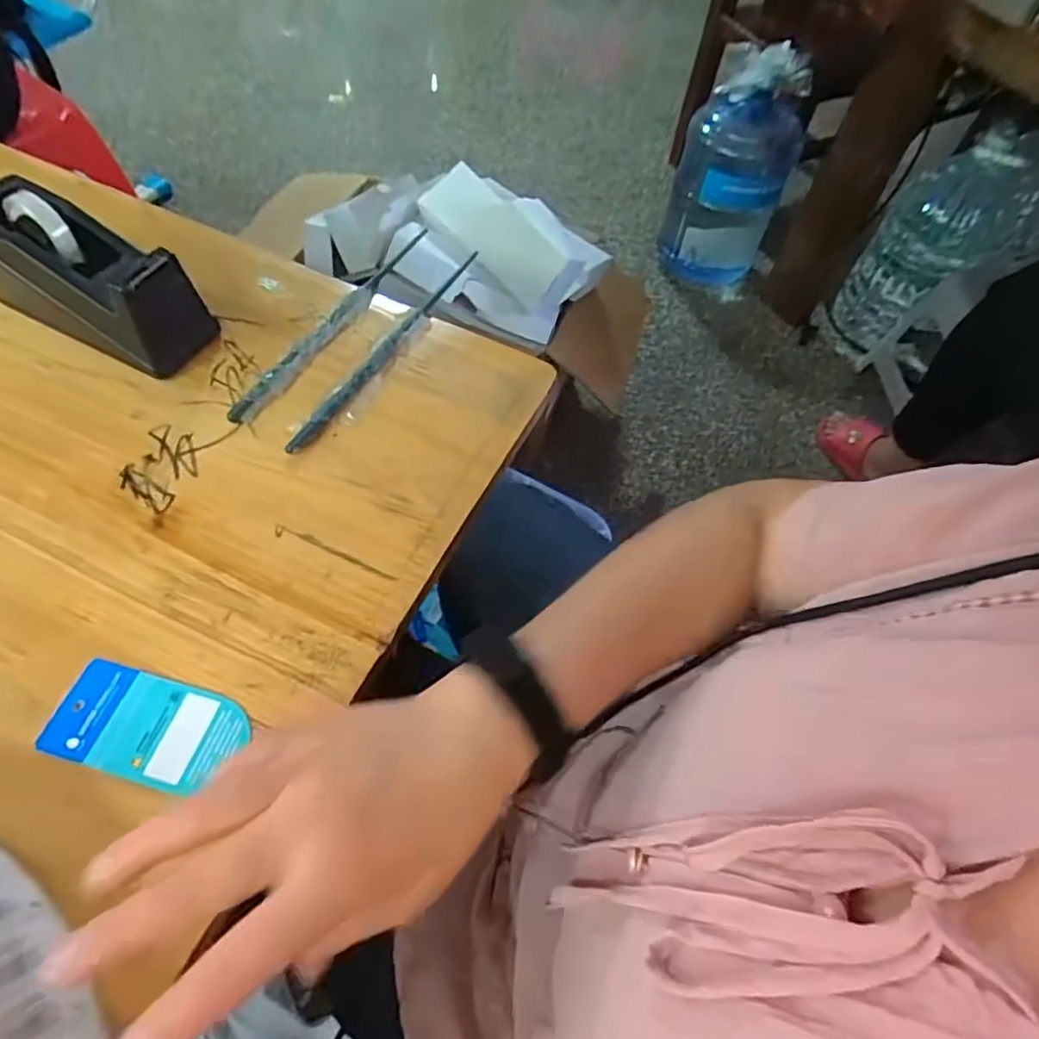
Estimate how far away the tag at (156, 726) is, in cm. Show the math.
Endpoints: (61, 700), (235, 754)
True size ≈ 8.8 cm
Size in pixels = √((235 - 61)² + (754 - 700)²) = 182 px
Focal length ≈ 640 px
Depth = focal length × true size / size in pixels = 640 × 8.8 / 182 = 30.9 cm
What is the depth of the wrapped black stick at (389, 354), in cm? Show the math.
Endpoints: (478, 253), (288, 453)
True size ≈ 19.5 cm
Size in pixels = √((478 - 288)² + (453 - 253)²) = 276 px
Depth = focal length × true size / size in pixels = 640 × 19.5 / 276 = 45.2 cm
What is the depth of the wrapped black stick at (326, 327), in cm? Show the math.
Endpoints: (232, 423), (426, 229)
True size ≈ 19.7 cm
Size in pixels = √((426 - 232)² + (423 - 229)²) = 274 px
Depth = focal length × true size / size in pixels = 640 × 19.7 / 274 = 46.0 cm
